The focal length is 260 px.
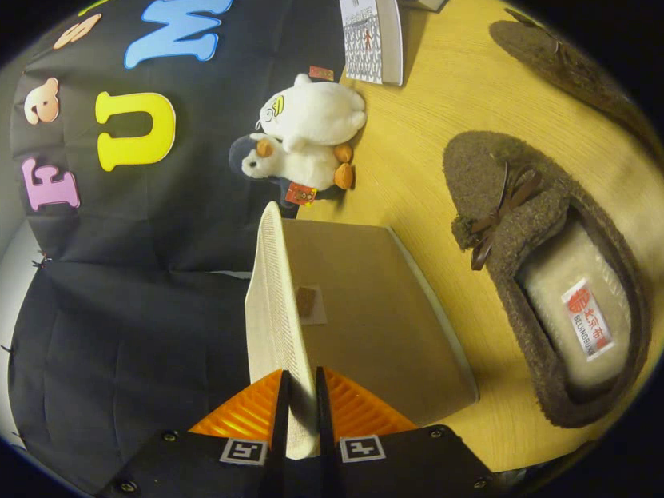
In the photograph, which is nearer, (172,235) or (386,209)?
(386,209)

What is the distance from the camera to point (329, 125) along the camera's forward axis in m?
0.402

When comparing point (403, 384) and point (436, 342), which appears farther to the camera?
point (436, 342)

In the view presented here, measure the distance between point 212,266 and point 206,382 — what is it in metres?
0.548

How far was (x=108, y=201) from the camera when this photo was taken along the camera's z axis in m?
0.683

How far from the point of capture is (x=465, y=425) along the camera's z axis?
19.9 centimetres

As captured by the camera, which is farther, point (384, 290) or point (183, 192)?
point (183, 192)

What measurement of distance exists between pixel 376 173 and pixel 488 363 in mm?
341

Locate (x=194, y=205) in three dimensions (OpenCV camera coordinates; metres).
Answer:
(-0.468, -0.183, 0.806)

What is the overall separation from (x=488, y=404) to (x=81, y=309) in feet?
3.913

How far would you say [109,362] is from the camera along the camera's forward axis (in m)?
0.553

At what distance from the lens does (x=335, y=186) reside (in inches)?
19.26

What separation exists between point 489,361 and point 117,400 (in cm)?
95.8

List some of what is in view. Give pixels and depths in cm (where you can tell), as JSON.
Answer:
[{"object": "storage box", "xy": [379, 321], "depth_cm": 20.7}, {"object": "calendar", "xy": [373, 33]}, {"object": "table", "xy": [455, 89]}]

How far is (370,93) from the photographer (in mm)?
389

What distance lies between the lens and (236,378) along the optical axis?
0.723 metres

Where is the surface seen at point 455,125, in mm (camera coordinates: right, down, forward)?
(142, -161, 242)

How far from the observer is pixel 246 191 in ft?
2.699
